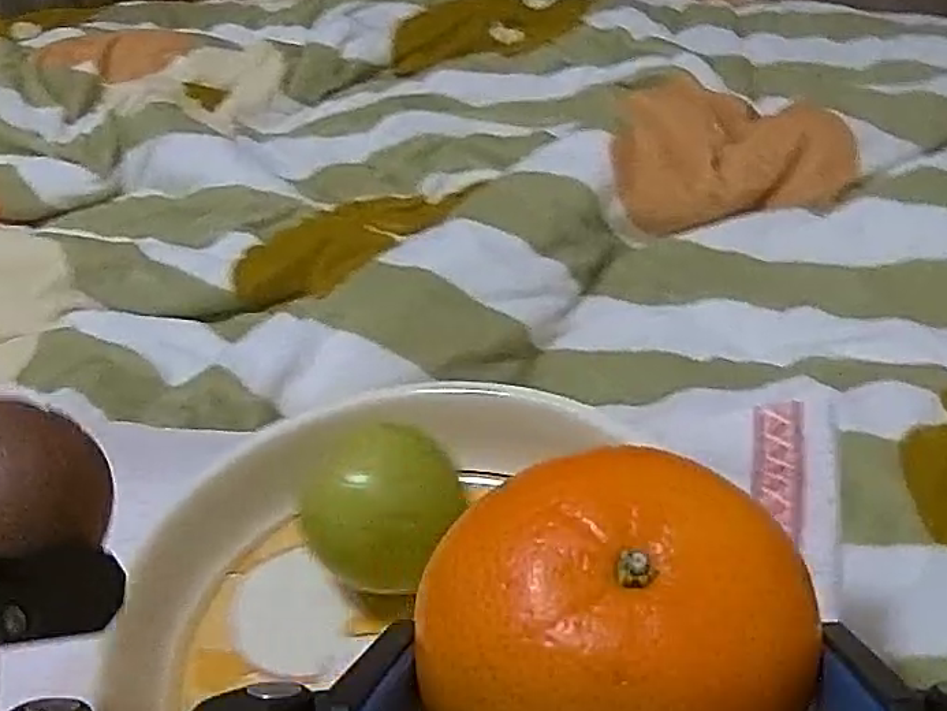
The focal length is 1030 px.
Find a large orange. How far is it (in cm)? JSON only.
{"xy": [615, 622], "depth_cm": 11.4}
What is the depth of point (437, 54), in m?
1.097
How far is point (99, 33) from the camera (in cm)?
117.4
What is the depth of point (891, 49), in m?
1.056
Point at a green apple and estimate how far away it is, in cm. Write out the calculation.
Position in the image: (380, 499)
Endpoints: (335, 575), (424, 433)
Apparent span = √((424 - 335)² + (575 - 433)²) = 168 px
Real span ≈ 5.3 cm
Depth = focal length · real span / apparent span = 1030 · 5.3 / 168 = 32.5 cm
